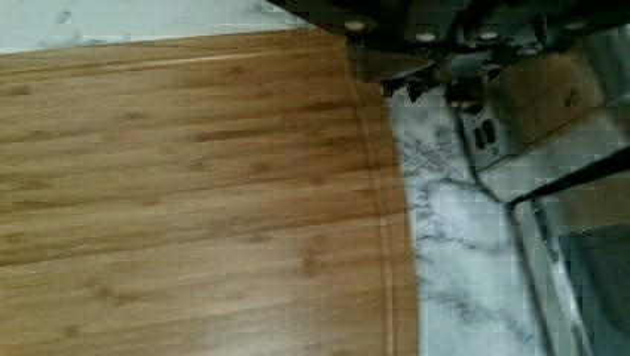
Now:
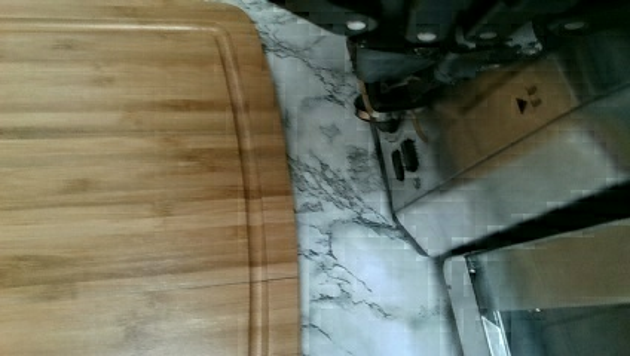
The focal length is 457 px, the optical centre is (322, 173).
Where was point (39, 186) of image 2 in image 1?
[236, 169]
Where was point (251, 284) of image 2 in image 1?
[379, 228]
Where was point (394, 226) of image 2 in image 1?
[474, 182]
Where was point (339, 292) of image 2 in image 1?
[436, 233]
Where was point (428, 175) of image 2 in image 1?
[503, 146]
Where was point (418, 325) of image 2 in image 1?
[495, 253]
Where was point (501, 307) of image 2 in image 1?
[558, 235]
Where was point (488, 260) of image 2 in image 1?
[548, 201]
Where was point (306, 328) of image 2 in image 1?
[416, 258]
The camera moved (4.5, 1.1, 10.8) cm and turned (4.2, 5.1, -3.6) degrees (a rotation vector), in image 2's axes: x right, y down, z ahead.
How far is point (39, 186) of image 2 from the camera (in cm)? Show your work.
Same point in image 1: (236, 169)
Lens distortion: small
Corrected for the turn = (236, 169) rotated by (-4.2, -5.1, 3.6) degrees = (192, 196)
Parallax in x = 192 - 39 = 153 px
Pixels from centre = 192 - 322 = -130 px
Depth = (focal length × move right - pixels from centre × move ahead) / parallax = (457 × 4.5 - (-130) × 10.8) / 153 = (2056.5 - (-1404)) / 153 = 3460.5 / 153 = 22.6 cm
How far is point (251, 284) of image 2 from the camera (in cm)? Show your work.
Same point in image 1: (379, 228)
Lens distortion: small
Corrected for the turn = (379, 228) rotated by (-4.2, -5.1, 3.6) degrees = (334, 264)
Parallax in x = 334 - 251 = 83 px
Pixels from centre = 334 - 322 = 12 px
Depth = (focal length × move right - pixels from centre × move ahead) / parallax = (457 × 4.5 - 12 × 10.8) / 83 = (2056.5 - 129.6) / 83 = 1926.9 / 83 = 23.2 cm
